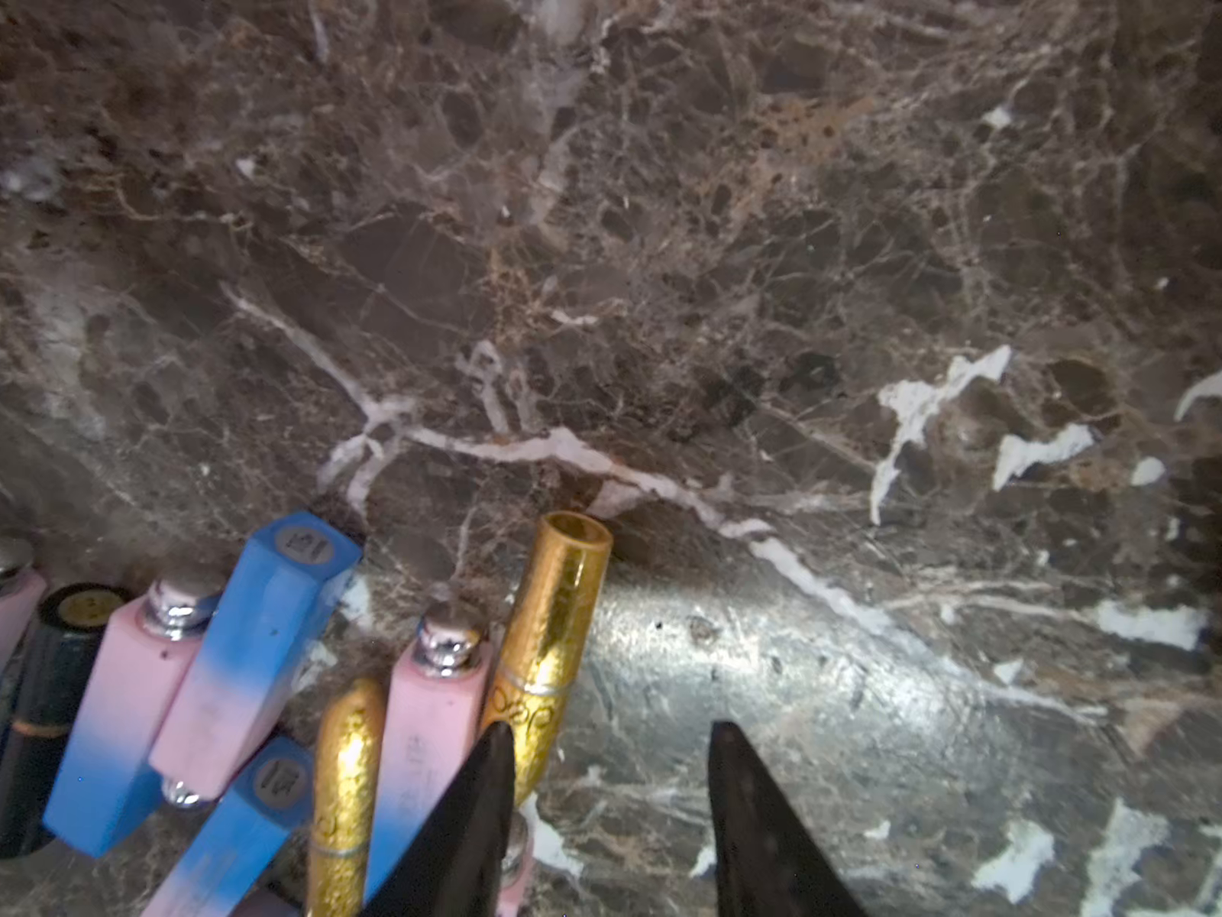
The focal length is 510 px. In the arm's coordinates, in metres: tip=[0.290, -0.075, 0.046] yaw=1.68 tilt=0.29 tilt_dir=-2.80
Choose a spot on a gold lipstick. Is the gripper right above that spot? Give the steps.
Gold lipstick: pixel (544, 641)
Spot straight below the gripper: (623, 638)
Offset right in the image ~ -0.016 m
Offset up in the image ~ 0.009 m
Image right, in the arm's axes = (cos(yaw), sin(yaw)) = (cos(1.68), sin(1.68)) = (-0.109, 0.994)
Image up, in the arm's axes = (-sin(yaw), cos(yaw)) = (-0.994, -0.109)
Move = offset right * image right + offset up * image up = -0.016 * (-0.109, 0.994) + 0.009 * (-0.994, -0.109) = (-0.007, -0.017) m
New position = tip + move = (0.290, -0.075) + (-0.007, -0.017) = (0.283, -0.092) m
Distance to move = sqrt((-0.007)**2 + (-0.017)**2) = 0.018 m
Lined up (within 0.02 m)? 0.018 < 0.02, so yes
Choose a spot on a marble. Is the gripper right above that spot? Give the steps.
Marble: pixel (427, 269)
Spot straight below the gripper: (623, 638)
Offset right in the image ~ -0.044 m
Offset up in the image ~ 0.085 m
Image right, in the arm's axes = (cos(yaw), sin(yaw)) = (cos(1.68), sin(1.68)) = (-0.109, 0.994)
Image up, in the arm's axes = (-sin(yaw), cos(yaw)) = (-0.994, -0.109)
Move = offset right * image right + offset up * image up = -0.044 * (-0.109, 0.994) + 0.085 * (-0.994, -0.109) = (-0.080, -0.053) m
New position = tip + move = (0.290, -0.075) + (-0.080, -0.053) = (0.210, -0.128) m
Distance to move = sqrt((-0.080)**2 + (-0.053)**2) = 0.096 m
Lined up (within 0.02 m)? 0.096 >= 0.02, so no
